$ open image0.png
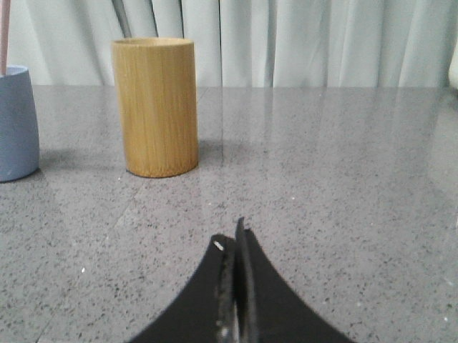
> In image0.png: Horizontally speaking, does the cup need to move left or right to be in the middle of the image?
right
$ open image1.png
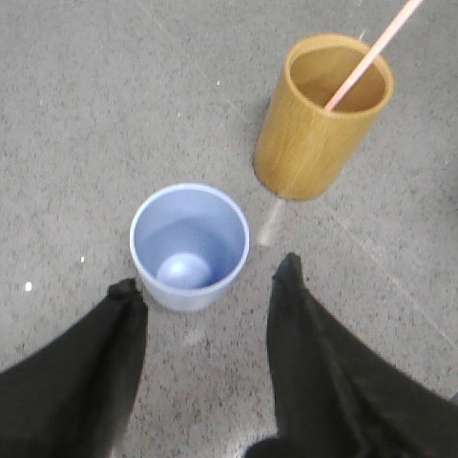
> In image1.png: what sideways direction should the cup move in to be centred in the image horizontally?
left
